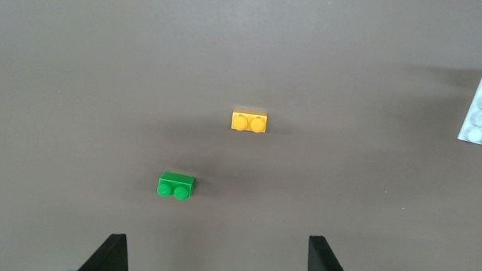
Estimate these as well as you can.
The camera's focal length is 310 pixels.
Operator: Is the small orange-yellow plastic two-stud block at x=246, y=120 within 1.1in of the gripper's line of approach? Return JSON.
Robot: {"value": false}
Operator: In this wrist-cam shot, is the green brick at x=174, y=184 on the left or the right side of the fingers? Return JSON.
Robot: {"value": "left"}
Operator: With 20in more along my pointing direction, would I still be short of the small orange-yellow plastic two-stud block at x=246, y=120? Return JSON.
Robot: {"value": false}
